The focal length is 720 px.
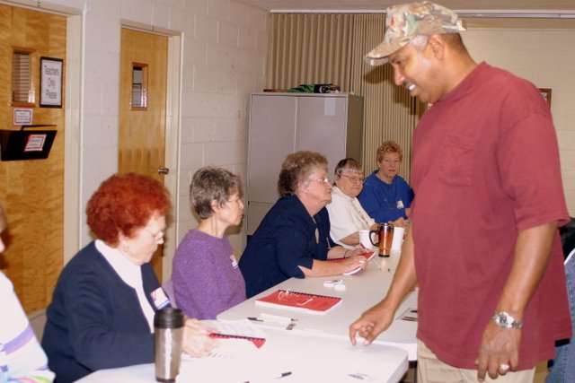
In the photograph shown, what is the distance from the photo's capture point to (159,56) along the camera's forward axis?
5.71 meters

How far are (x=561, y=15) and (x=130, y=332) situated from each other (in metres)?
5.87

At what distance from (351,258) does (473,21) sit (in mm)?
4634

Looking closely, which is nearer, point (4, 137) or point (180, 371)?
point (180, 371)

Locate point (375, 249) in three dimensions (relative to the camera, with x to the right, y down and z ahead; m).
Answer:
(0.52, 0.34, 4.17)

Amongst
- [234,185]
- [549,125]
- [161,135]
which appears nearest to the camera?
[549,125]

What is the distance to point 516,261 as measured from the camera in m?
1.59

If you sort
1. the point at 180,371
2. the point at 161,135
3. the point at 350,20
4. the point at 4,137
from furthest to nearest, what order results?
1. the point at 350,20
2. the point at 161,135
3. the point at 4,137
4. the point at 180,371

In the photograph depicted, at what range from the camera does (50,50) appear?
4574mm

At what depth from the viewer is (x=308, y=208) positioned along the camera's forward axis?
3.79 metres

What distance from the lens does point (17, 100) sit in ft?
14.4

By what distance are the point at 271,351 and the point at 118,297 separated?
0.50 meters

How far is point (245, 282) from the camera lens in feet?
11.4

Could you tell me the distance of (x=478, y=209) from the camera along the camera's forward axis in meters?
1.69

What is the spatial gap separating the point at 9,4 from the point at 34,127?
0.76 metres

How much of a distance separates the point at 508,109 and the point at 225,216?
1601mm

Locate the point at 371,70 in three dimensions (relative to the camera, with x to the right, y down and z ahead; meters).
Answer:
(0.84, -1.21, 7.13)

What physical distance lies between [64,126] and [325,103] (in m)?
2.73

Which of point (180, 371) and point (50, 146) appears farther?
point (50, 146)

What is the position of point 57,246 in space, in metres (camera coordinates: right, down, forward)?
(-1.54, 0.37, 4.78)

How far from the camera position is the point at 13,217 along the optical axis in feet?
14.5

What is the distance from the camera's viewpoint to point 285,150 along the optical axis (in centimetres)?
688

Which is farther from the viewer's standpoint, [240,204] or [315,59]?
[315,59]
